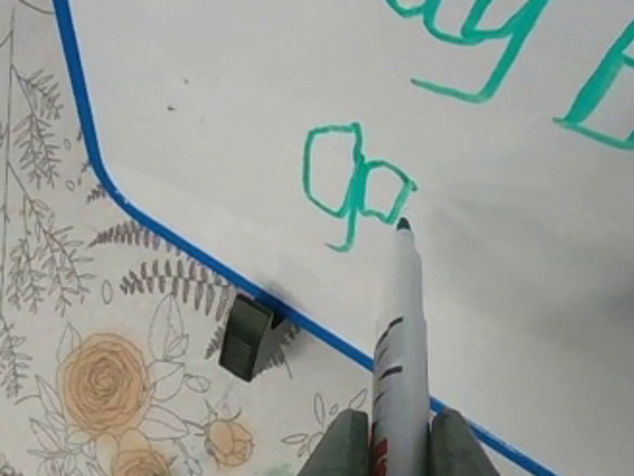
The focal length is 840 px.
1. Which one is deeper in the image, the spot at pixel x=74, y=182 or the spot at pixel x=201, y=207?
the spot at pixel x=74, y=182
2. Determine whether the spot at pixel x=577, y=374 is positioned at a distance of less than 12 centimetres from the camera. Yes or no?
no
3. Along the viewing direction, how far away is the spot at pixel x=633, y=72? Roughly is fine. Spell it out.
fifteen centimetres
4. How far from the camera would you say the spot at pixel x=396, y=172 is? Roughly is fine. Spell it out.
twenty centimetres
5. For this image, determine the depth of the spot at pixel x=403, y=270. Roughly is fine. Spell it out.
seventeen centimetres
6. The spot at pixel x=581, y=137 is less than 29 centimetres from camera, true? Yes or no?
yes
7. need distance the spot at pixel x=74, y=182 to the spot at pixel x=633, y=72
Roughly is fine. Spell it out.
twenty-five centimetres
8. how far the spot at pixel x=201, y=207 from the spot at pixel x=396, y=172
Roughly is fine. Spell it out.
nine centimetres
